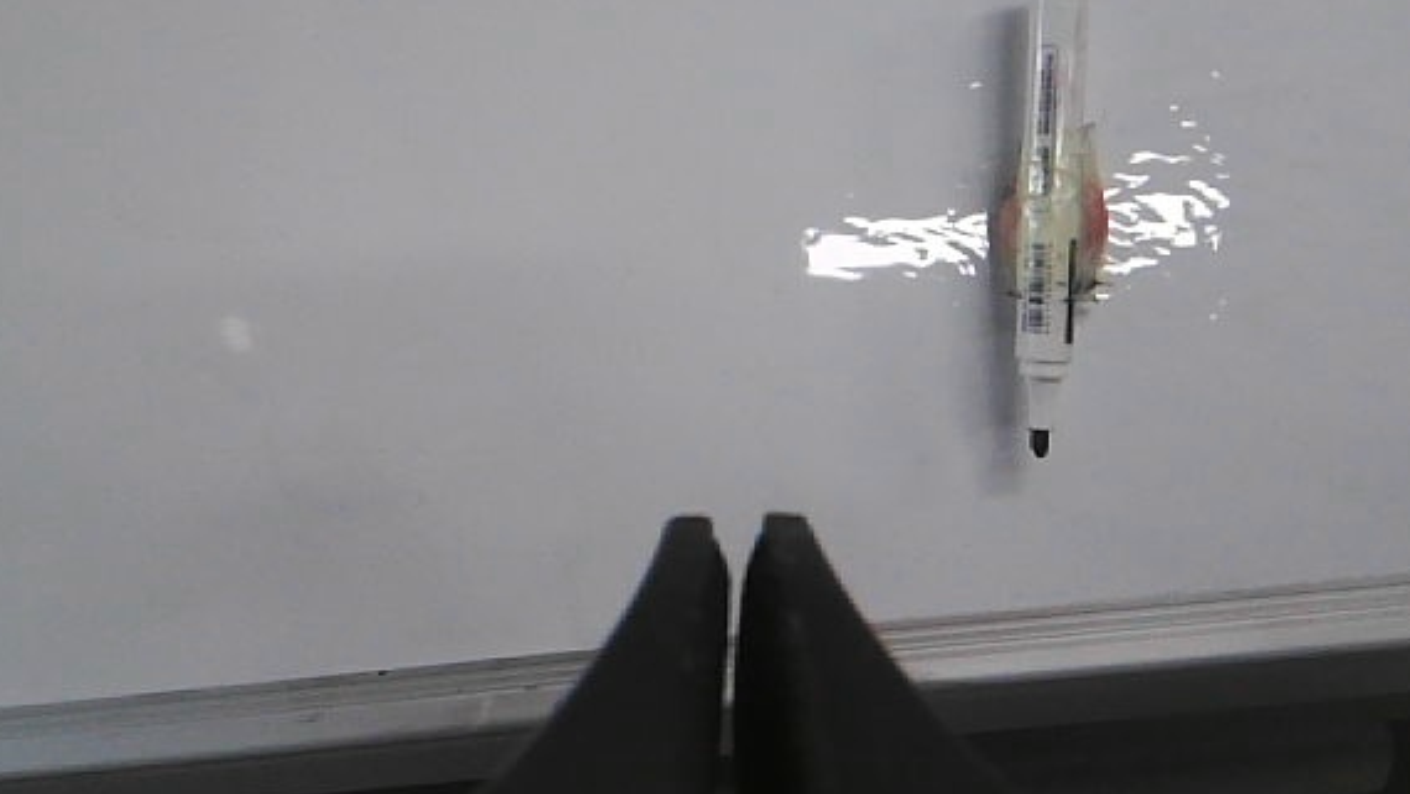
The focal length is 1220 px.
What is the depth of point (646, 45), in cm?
34.2
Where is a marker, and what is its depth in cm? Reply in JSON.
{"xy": [1057, 213], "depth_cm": 32.2}
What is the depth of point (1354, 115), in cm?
34.2
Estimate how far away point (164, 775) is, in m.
0.334
